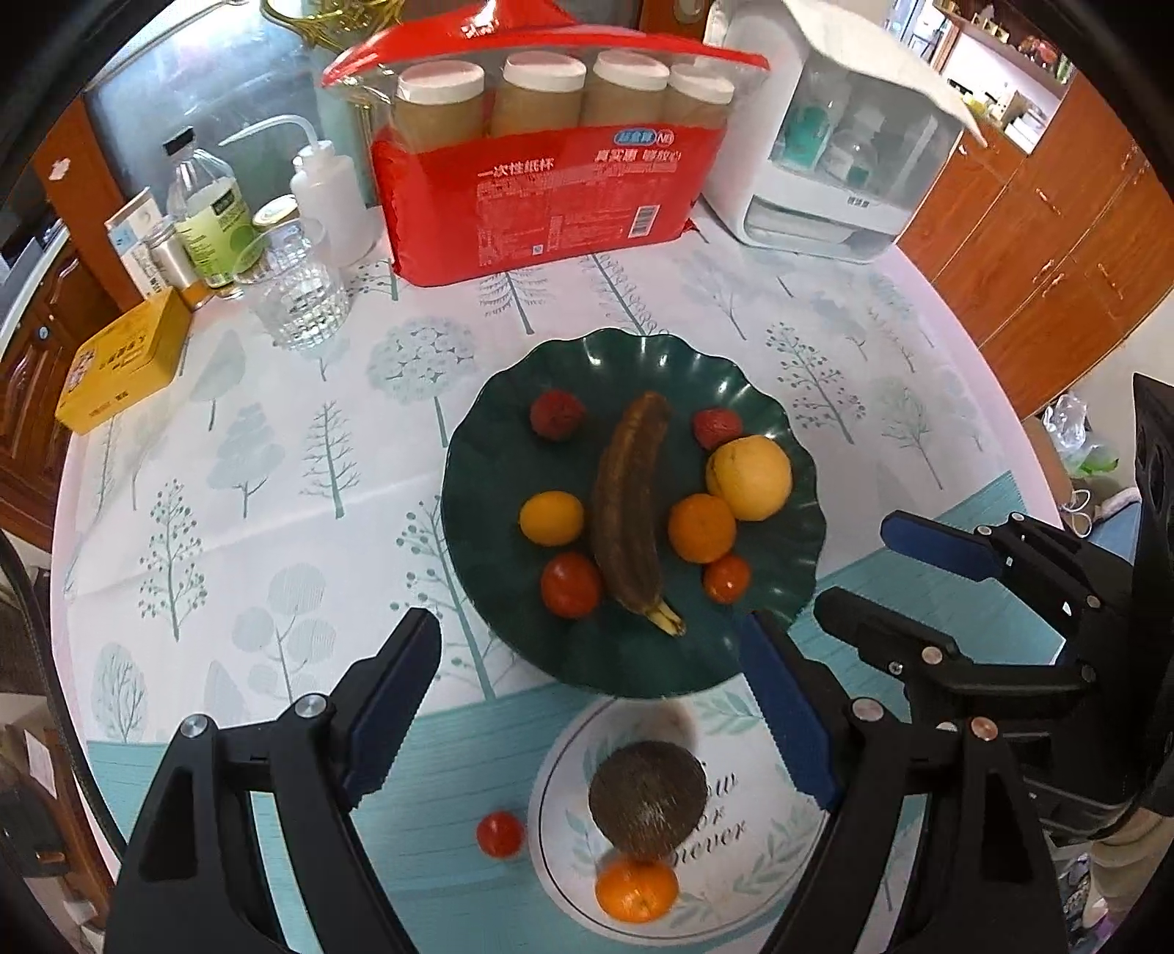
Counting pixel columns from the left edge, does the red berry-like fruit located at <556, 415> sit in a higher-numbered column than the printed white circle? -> no
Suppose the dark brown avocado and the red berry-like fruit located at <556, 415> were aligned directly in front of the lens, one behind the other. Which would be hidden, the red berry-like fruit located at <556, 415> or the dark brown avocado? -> the red berry-like fruit
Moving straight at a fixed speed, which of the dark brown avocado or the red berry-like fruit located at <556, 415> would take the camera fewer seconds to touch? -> the dark brown avocado
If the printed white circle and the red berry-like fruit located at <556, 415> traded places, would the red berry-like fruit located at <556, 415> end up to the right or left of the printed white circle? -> right
